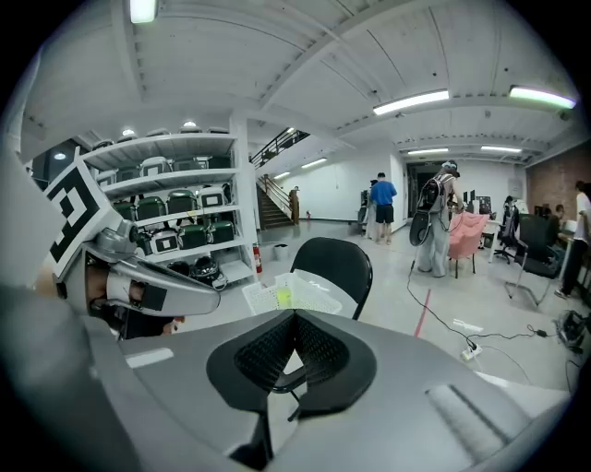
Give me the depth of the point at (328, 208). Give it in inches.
202.6 in
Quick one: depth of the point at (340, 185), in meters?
4.538 m
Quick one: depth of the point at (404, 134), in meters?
2.636 m
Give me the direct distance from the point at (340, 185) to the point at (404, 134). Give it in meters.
2.550 m
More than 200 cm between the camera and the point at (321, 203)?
yes
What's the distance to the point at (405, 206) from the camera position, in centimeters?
444.7 cm
